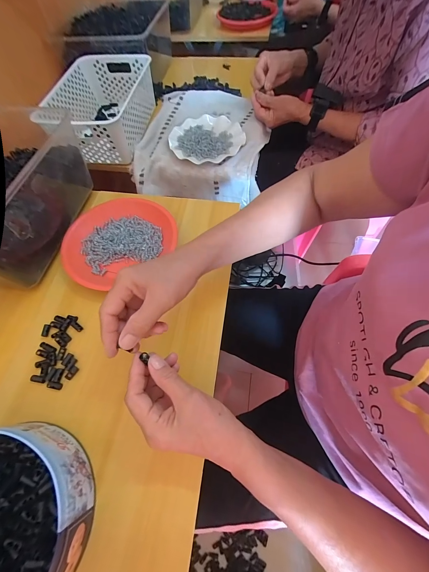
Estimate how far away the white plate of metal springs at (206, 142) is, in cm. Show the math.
Edge pixels: (168, 140), (246, 138)
True size: about 19.8 cm
Size in pixels = sqrt((246 - 168)^2 + (140 - 138)^2) = 78 px
Focal length: about 240 px
Distance = focal length * true size / size in pixels = 240 * 19.8 / 78 = 60.9 cm
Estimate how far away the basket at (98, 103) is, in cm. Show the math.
Edge pixels: (40, 106), (155, 106)
True size: about 29.7 cm
Size in pixels = 155 - 40 = 115 px
Distance = focal length * true size / size in pixels = 240 * 29.7 / 115 = 62.0 cm
